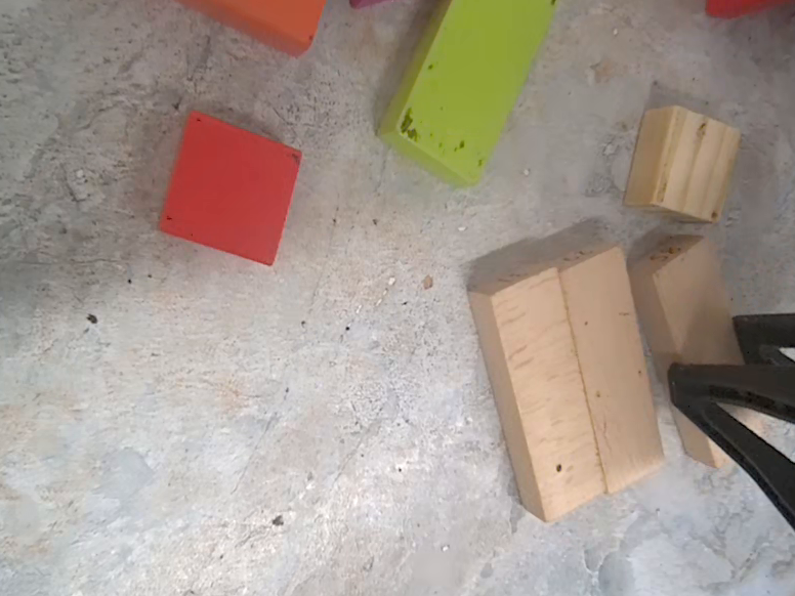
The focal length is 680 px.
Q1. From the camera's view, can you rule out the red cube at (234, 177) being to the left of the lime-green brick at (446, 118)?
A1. No

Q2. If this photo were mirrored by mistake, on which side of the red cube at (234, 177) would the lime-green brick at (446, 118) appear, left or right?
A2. Left

